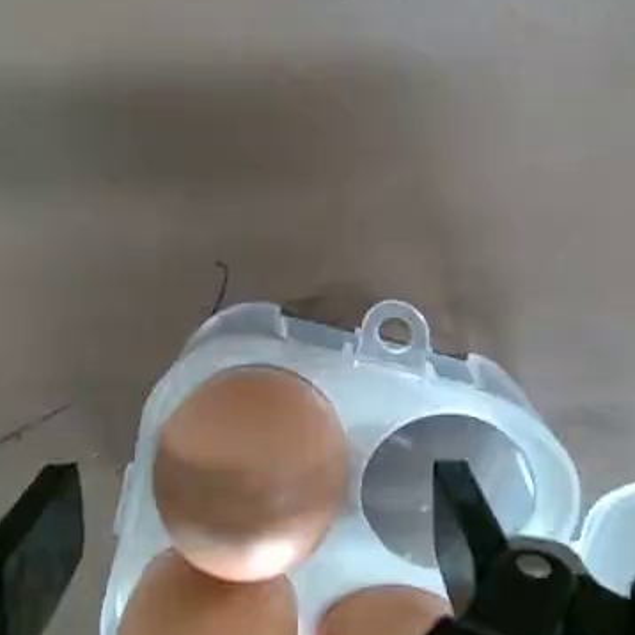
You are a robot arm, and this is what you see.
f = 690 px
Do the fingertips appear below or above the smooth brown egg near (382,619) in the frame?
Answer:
above
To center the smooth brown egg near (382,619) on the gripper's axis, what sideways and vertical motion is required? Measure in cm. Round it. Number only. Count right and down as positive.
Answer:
(+3, +4)
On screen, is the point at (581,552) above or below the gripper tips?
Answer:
below
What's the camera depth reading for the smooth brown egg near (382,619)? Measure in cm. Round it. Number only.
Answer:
16
